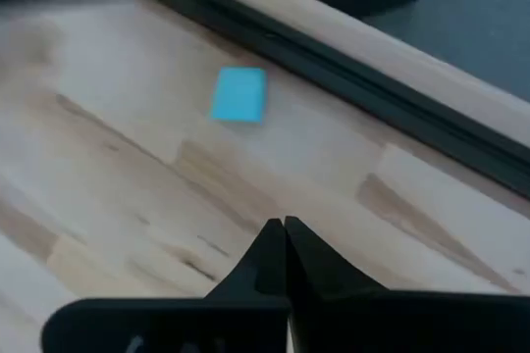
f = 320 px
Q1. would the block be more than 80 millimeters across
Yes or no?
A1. No.

